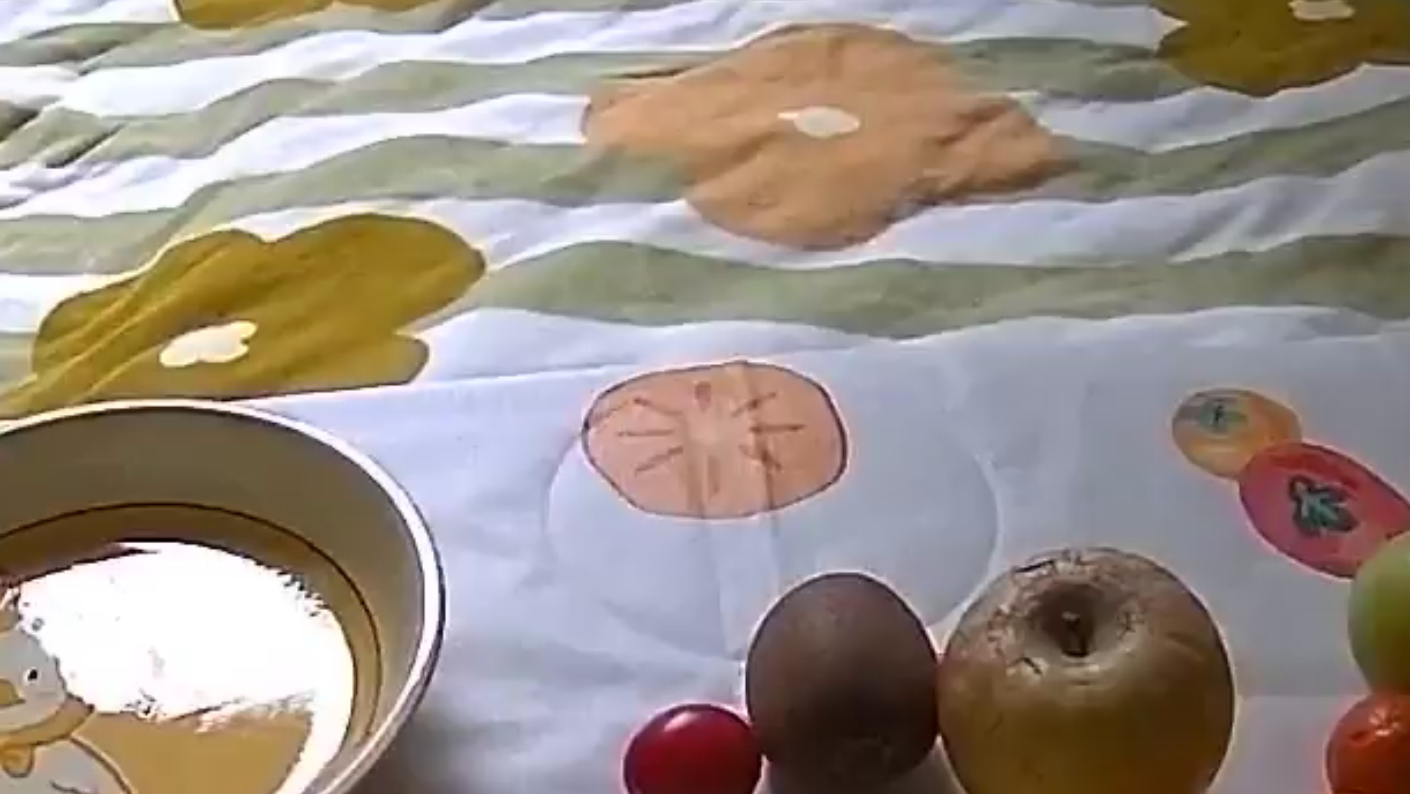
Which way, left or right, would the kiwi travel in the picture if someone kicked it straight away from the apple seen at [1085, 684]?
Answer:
left
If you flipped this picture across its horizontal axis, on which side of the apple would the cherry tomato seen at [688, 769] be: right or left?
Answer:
left
